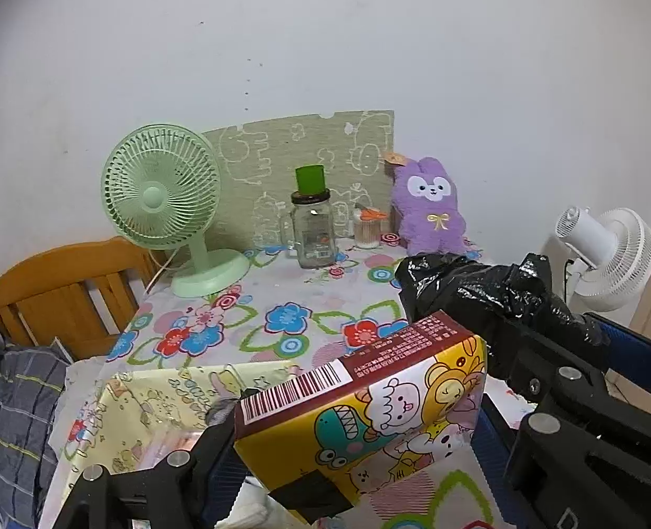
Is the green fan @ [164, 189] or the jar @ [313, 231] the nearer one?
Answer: the green fan
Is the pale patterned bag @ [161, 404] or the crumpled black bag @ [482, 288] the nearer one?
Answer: the crumpled black bag
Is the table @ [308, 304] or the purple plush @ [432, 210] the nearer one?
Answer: the table
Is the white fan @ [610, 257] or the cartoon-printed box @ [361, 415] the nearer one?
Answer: the cartoon-printed box
